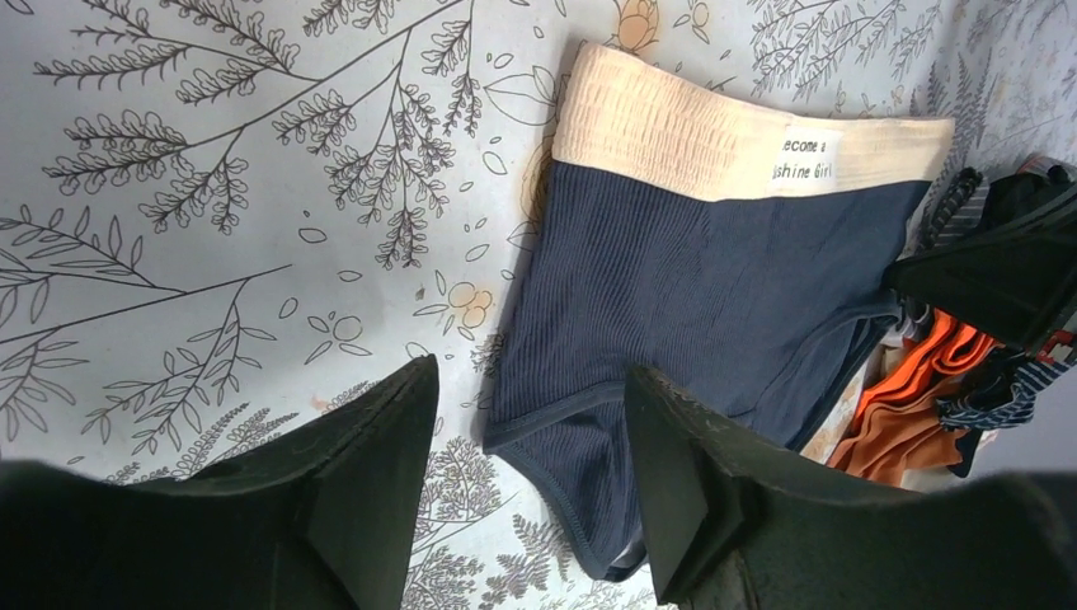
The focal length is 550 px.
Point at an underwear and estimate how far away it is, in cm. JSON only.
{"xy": [730, 206], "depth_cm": 22.0}
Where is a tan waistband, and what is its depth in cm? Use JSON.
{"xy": [648, 127], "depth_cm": 18.0}
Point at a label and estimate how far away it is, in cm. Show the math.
Pixel: (805, 159)
Edges: (802, 188), (809, 129)
Size in pixels = sqrt((809 - 802)^2 + (188 - 129)^2) = 59 px
True size: about 2.6 cm
Depth = focal length * true size / size in pixels = 550 * 2.6 / 59 = 24.2 cm
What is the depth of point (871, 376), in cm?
41.4
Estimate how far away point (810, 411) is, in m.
0.363
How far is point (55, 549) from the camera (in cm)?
3.7
